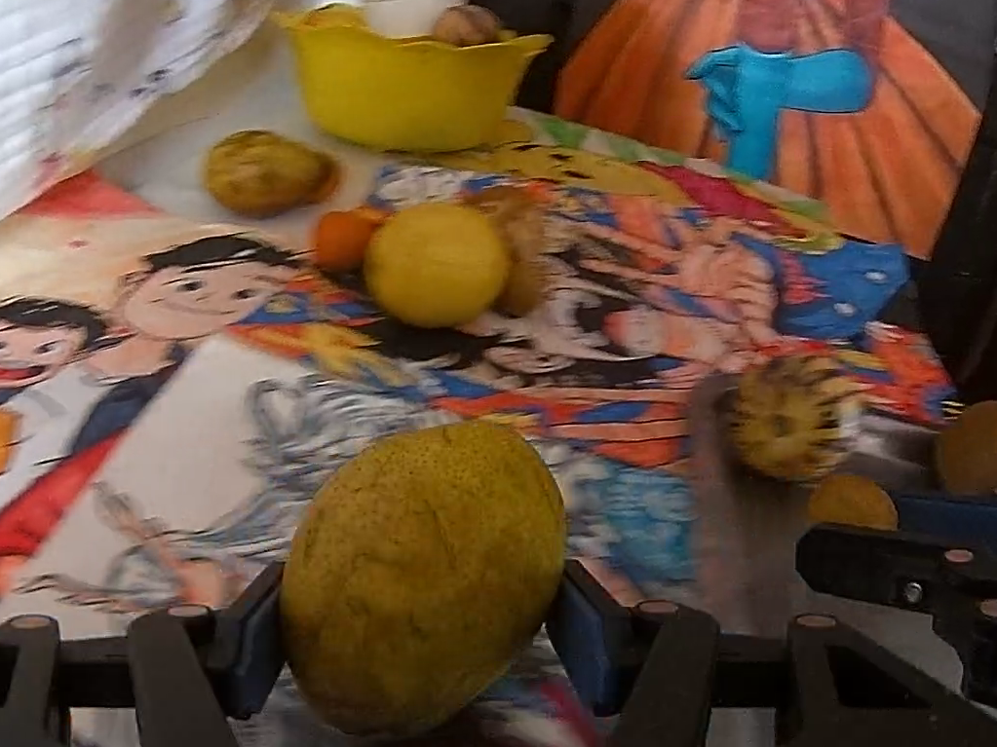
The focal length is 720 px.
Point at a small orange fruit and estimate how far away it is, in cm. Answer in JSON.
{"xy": [344, 239], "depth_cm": 34.8}
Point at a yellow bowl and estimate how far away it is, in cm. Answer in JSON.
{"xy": [407, 83], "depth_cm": 47.3}
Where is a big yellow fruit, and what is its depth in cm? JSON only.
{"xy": [437, 263], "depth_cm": 29.6}
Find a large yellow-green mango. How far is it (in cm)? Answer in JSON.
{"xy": [422, 575], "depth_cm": 11.7}
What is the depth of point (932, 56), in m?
0.701
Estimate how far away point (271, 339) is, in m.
0.282
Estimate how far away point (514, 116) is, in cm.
65.4
